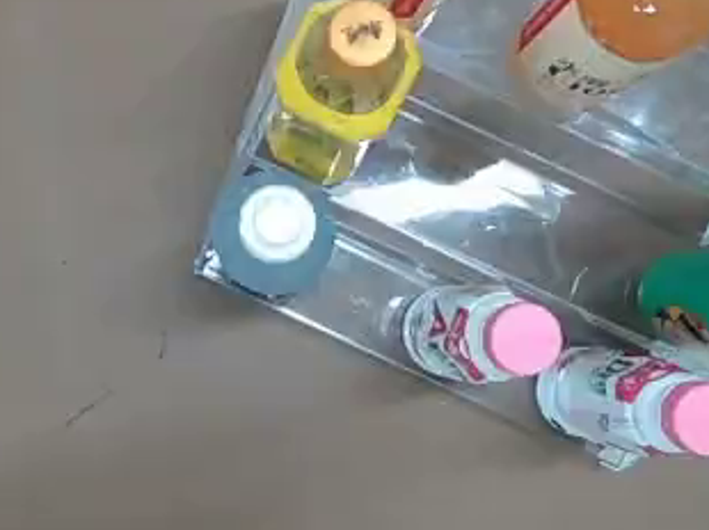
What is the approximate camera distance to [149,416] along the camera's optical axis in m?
0.651

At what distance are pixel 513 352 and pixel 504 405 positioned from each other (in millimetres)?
207

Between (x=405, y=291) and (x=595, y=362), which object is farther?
(x=405, y=291)

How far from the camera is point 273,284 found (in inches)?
19.03

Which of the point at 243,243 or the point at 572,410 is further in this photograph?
the point at 572,410

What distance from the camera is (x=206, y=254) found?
66.1 centimetres

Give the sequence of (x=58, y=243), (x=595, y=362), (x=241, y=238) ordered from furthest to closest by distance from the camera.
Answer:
(x=58, y=243) > (x=595, y=362) > (x=241, y=238)

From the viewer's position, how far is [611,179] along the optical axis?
62.3 cm

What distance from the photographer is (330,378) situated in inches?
26.33

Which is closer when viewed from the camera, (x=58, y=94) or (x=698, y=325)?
(x=698, y=325)

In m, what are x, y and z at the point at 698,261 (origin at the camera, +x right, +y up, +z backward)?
(0.198, 0.001, -0.543)

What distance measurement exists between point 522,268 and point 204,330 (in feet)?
0.774

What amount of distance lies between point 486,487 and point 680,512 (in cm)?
14.9

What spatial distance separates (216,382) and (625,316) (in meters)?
0.298

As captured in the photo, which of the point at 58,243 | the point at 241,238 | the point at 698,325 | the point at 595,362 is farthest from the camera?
the point at 58,243

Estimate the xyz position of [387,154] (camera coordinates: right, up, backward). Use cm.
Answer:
(2.1, 7.9, -64.3)

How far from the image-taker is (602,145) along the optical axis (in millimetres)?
507

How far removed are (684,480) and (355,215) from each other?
0.326 meters

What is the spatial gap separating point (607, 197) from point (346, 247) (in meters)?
0.188

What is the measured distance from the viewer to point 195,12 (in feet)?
2.203

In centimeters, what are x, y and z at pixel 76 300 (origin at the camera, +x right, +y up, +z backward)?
(-21.0, -2.7, -64.9)

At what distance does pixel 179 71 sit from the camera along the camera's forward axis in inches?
26.28

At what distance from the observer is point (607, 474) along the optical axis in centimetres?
69.0
